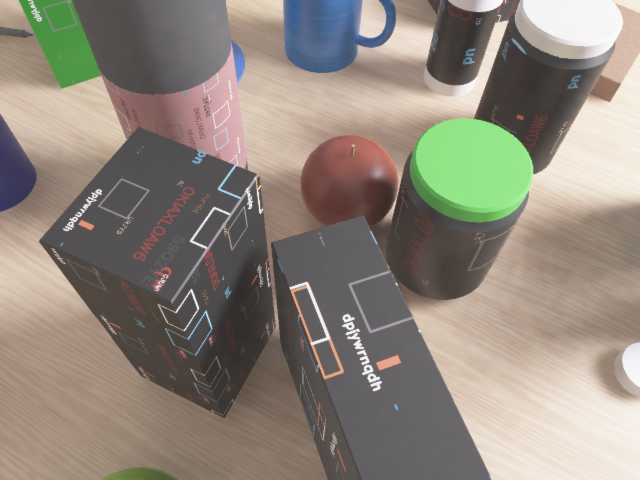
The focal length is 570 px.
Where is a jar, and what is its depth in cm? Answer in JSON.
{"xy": [548, 70], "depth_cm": 41.4}
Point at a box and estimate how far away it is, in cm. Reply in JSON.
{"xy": [173, 265], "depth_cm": 25.1}
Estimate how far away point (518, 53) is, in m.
0.42
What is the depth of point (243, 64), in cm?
58.6
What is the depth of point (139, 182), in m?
0.27
